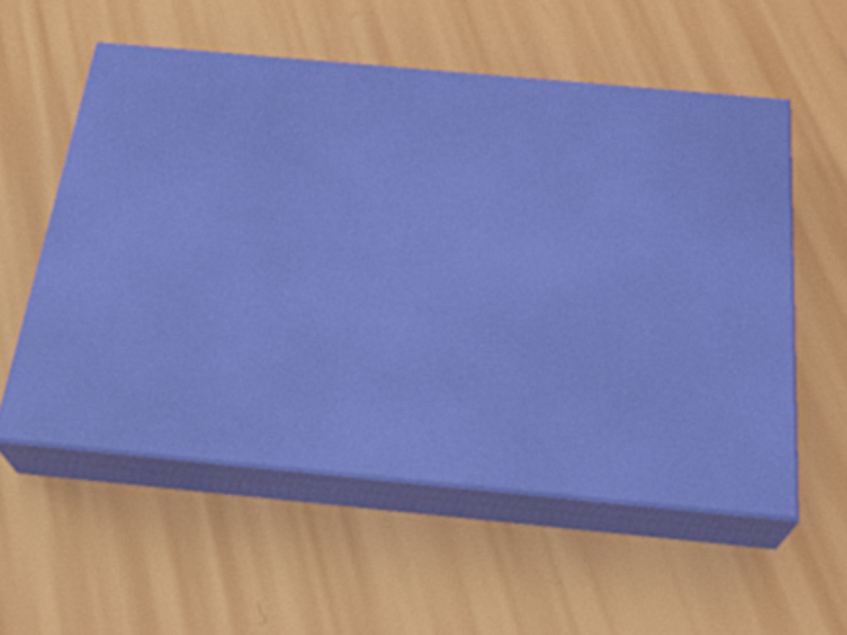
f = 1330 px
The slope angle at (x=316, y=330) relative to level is 0 degrees.
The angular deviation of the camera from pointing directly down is 26 degrees.
